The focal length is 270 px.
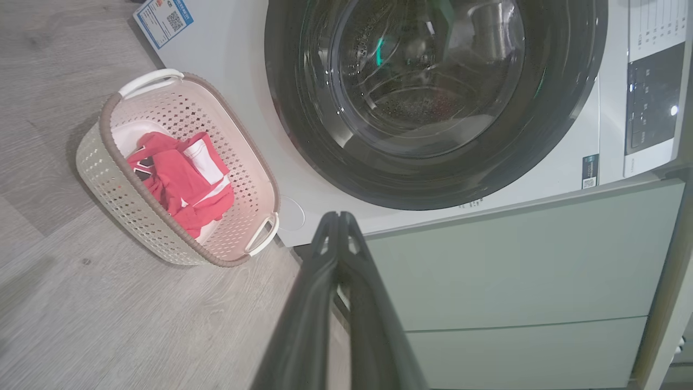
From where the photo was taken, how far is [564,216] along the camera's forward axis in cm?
53.9

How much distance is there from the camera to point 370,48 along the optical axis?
1.558 ft

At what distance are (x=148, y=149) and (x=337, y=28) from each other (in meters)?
0.387

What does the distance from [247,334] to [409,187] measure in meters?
0.501

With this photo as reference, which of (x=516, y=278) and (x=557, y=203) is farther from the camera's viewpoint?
(x=516, y=278)

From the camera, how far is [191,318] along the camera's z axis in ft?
1.661

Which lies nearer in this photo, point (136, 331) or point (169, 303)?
point (136, 331)

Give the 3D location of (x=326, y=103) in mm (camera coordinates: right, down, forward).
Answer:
(-39, -189, 490)

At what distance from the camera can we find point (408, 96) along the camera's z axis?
0.498 metres

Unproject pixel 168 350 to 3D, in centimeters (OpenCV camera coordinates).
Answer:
(-31.6, 25.6, 45.3)

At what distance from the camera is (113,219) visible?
426 millimetres

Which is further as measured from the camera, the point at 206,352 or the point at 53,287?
the point at 206,352

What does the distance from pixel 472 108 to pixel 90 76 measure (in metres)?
0.667

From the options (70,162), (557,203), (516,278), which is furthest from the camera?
(516,278)

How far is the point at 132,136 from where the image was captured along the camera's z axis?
46.6 centimetres

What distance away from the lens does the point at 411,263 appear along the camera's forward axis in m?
0.711

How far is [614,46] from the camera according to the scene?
36.6cm

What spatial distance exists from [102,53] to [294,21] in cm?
37.0

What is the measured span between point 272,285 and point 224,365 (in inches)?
8.94

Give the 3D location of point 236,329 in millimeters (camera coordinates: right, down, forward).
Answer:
(-250, 280, 592)

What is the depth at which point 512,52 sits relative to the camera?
0.397 m

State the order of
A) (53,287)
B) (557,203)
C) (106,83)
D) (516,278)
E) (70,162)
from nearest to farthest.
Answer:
(53,287), (70,162), (106,83), (557,203), (516,278)

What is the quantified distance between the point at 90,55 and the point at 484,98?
693 millimetres
